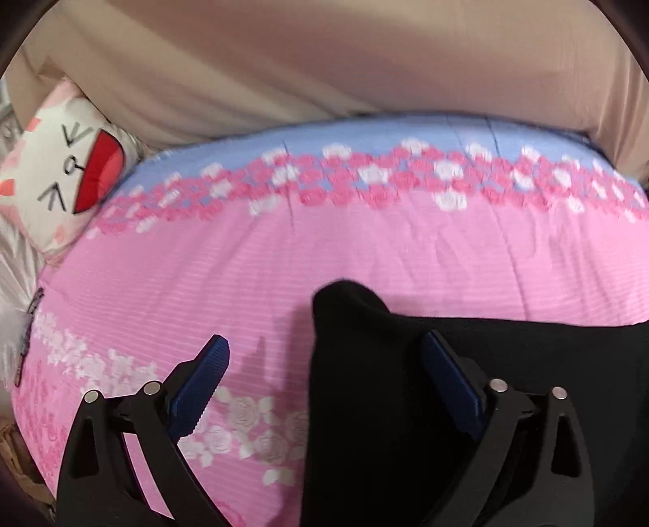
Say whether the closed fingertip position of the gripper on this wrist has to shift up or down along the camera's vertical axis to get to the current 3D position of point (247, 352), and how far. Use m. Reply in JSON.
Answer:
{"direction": "down", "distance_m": 0.026}

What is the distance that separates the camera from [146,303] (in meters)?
0.199

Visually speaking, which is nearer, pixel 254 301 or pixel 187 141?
pixel 254 301

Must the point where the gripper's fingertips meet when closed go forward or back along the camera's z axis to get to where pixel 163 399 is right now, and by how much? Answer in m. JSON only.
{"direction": "back", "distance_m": 0.070}

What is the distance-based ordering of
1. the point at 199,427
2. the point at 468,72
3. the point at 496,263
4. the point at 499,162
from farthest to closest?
the point at 499,162 → the point at 468,72 → the point at 496,263 → the point at 199,427

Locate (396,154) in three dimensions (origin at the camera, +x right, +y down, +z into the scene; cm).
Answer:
(9.0, -13.4, 27.6)

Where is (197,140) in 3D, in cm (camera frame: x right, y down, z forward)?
(-24.4, -23.9, 39.9)

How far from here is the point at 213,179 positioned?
1.037 ft

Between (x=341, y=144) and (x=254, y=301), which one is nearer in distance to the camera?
(x=254, y=301)

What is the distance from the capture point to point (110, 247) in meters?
0.277

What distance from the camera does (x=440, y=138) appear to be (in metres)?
0.286

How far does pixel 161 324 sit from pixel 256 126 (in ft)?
1.098

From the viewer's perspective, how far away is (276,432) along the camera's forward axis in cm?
12.3

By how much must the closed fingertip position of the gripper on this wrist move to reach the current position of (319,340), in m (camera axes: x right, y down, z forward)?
(-0.002, 0.011, 0.014)

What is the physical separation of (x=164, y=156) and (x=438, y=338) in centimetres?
57.9

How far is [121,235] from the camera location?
29.0 centimetres

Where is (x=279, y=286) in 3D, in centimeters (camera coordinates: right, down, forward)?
(-3.3, 1.8, 18.8)

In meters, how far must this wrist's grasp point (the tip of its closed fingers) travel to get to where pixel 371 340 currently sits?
0.028

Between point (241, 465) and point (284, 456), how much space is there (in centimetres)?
3.0

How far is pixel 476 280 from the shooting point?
0.163m

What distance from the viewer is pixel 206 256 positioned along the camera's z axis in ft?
0.732

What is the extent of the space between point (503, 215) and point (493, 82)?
7.30 inches

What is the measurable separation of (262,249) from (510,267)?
0.215m

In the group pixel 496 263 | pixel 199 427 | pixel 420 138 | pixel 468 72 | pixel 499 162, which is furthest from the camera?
pixel 420 138

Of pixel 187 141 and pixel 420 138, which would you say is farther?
pixel 187 141

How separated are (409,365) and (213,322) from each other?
0.143 meters

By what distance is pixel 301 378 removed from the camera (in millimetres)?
143
